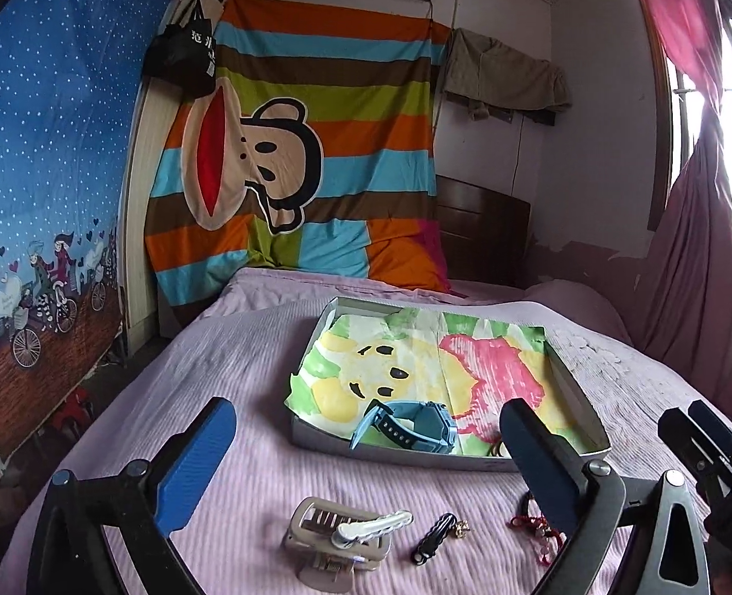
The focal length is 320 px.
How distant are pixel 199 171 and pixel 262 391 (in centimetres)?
114.9

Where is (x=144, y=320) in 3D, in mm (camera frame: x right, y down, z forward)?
(-961, 88, 1129)

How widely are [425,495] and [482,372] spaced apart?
0.729 ft

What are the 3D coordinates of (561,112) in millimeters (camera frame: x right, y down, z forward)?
(1180, -1142, 1416)

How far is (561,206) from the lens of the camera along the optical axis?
4.790 ft

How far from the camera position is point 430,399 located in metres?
0.337

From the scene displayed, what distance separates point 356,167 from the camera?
1379mm

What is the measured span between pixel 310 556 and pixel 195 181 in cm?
129.7

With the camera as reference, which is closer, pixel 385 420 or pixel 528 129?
pixel 385 420

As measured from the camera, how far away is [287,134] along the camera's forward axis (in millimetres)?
1306

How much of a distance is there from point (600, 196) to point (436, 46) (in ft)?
3.982

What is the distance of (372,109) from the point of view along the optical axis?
1385 mm

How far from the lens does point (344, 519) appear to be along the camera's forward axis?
163 millimetres

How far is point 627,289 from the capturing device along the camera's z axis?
96.2cm

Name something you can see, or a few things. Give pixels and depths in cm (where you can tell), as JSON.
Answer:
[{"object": "blue watch", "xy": [410, 426]}, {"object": "striped cartoon sheet", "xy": [296, 158], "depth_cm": 133.1}, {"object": "bed", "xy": [219, 364], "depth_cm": 32.2}, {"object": "small charm", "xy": [462, 529], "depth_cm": 18.3}, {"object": "shallow grey tray", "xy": [582, 405], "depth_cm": 32.6}, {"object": "blue fabric wardrobe", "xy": [39, 184]}]

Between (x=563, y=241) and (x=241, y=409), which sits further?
(x=563, y=241)

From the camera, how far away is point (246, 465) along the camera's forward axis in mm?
198

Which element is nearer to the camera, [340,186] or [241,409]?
[241,409]
